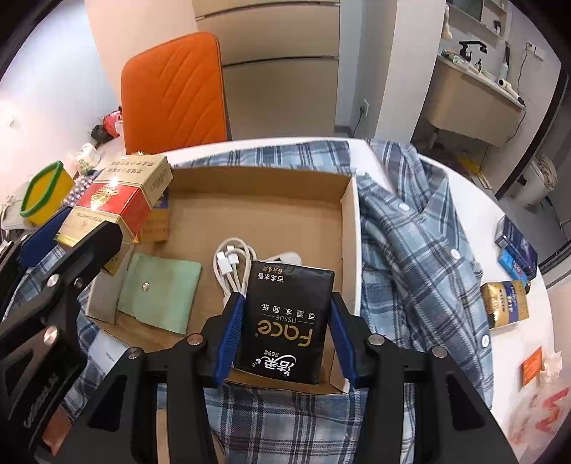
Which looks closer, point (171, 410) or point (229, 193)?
point (171, 410)

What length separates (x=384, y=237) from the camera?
0.178 m

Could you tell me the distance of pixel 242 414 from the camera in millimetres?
134

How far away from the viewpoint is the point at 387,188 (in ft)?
0.802

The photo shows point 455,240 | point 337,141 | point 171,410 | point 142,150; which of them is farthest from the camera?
point 142,150

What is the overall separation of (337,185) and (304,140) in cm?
13.4

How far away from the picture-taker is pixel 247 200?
0.754 ft

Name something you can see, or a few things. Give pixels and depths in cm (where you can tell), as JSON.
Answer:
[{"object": "small gold pack", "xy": [157, 225], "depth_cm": 19.4}, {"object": "green pouch", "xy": [160, 288], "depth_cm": 18.2}, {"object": "black tissue pack", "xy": [286, 322], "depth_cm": 10.5}, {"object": "blue plaid shirt", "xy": [410, 250], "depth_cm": 16.4}, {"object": "white cable", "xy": [229, 265]}]

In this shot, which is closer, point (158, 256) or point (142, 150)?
point (158, 256)

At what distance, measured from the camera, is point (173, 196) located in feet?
0.793

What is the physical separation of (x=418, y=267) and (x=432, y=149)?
1.777 m

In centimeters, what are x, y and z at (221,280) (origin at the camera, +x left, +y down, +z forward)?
(5.4, 3.3, 17.8)

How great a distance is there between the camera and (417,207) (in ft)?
0.712

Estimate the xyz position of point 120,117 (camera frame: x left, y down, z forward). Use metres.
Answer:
(1.885, -1.399, 1.661)

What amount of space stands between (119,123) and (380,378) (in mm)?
2646

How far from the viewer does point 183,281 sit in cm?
18.6

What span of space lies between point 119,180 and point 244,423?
0.204 meters

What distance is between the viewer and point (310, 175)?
0.201m
